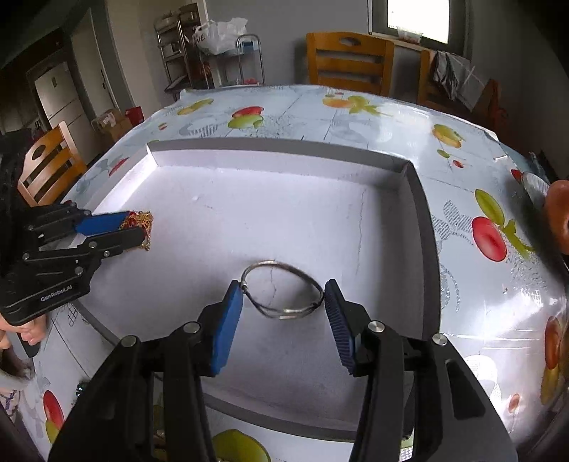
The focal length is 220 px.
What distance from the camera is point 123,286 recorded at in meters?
0.144

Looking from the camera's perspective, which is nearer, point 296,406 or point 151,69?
point 296,406

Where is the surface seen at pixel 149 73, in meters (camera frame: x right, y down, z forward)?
(-1.379, -1.671, 1.506)

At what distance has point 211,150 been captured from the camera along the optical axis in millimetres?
208

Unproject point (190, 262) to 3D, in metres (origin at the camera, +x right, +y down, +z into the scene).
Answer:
(-0.069, 0.022, 0.155)

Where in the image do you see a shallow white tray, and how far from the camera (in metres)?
(285, 153), 0.189 metres

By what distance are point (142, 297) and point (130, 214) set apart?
0.259 feet

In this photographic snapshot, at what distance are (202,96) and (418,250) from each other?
1.812 ft

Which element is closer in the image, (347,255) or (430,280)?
(430,280)

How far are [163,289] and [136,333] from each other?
0.042 meters

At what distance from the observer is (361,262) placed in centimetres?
14.2

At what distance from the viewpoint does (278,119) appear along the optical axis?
0.295 metres

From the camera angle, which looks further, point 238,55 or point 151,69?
point 151,69

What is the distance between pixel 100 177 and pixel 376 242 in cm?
41.5

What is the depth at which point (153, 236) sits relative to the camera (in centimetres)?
17.4

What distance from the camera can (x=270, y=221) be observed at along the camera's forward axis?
171 millimetres

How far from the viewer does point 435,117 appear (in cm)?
29.8

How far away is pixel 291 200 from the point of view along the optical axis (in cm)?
18.2

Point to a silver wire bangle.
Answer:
(281, 288)
